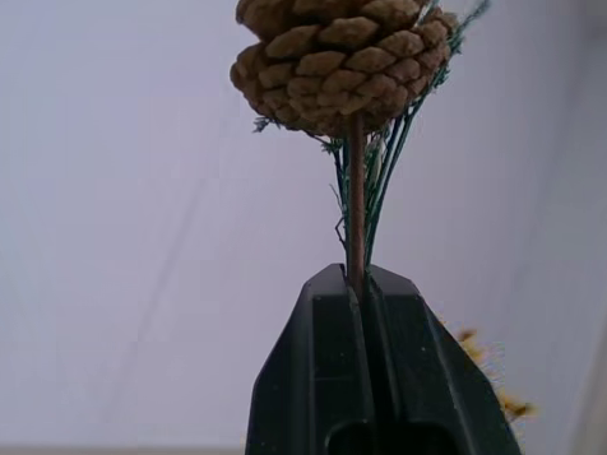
The point at (8, 390): less than 40 cm from camera? No.
the depth at the point at (66, 326)? 60.9 cm.
Camera-to-point at (487, 427) range? 6.1 cm.
Based on this photo, what's the distance between the point at (487, 427) and the point at (408, 393)? 1.0 cm.
Checking: how far is the point at (158, 382) from my camera right now? 72.7 cm.
The point at (408, 393) — depth? 6.3 cm.
Give the depth of the point at (362, 18) relative to the camera. 8.7 cm.
